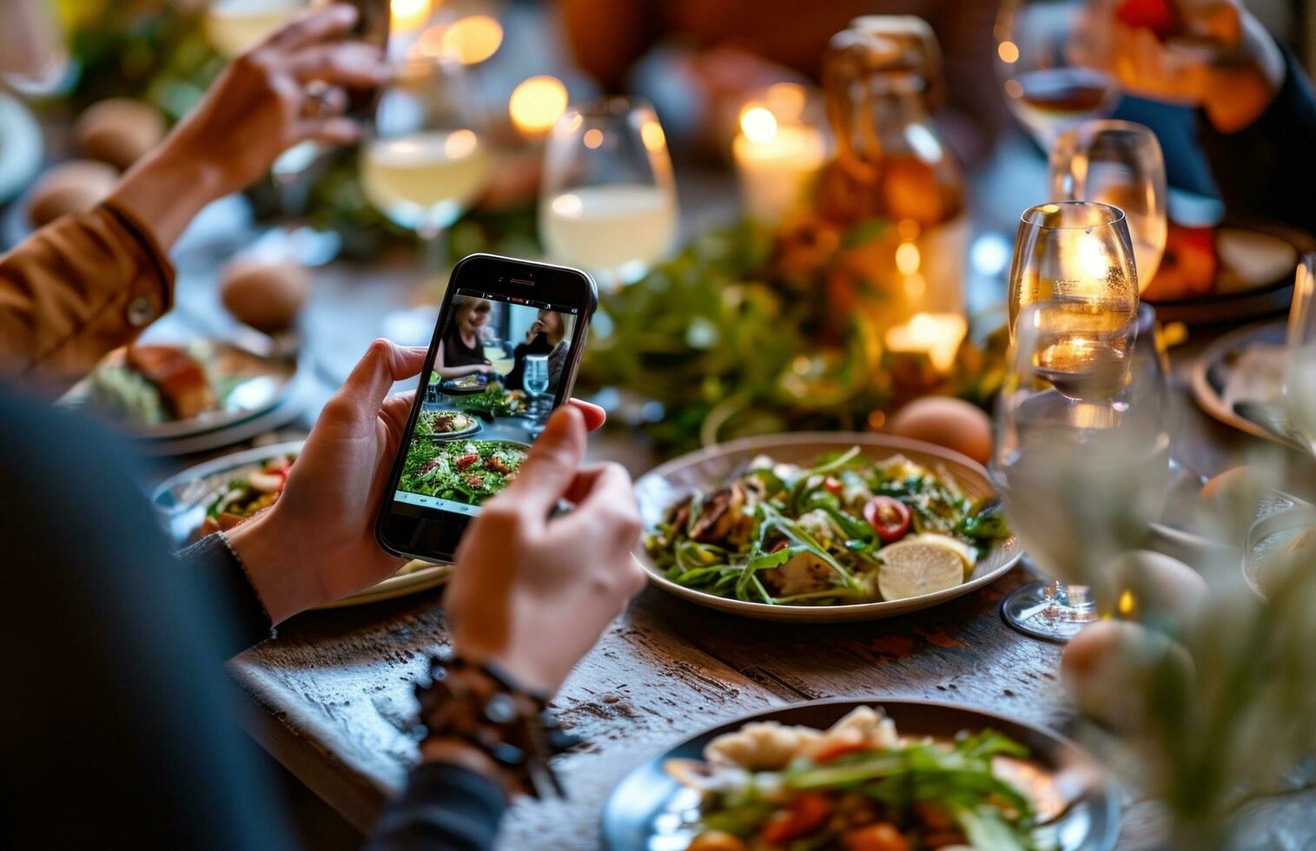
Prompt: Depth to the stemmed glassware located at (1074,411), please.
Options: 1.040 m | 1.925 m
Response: 1.040 m

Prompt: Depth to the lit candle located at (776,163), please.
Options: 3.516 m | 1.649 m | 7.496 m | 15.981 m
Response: 1.649 m

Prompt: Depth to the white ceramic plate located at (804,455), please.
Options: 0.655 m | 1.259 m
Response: 1.259 m

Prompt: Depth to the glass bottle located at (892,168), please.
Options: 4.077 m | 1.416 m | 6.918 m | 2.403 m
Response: 1.416 m

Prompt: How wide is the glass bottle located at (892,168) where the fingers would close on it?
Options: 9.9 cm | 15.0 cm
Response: 9.9 cm

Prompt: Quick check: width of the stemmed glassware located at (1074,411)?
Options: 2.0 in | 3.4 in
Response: 3.4 in

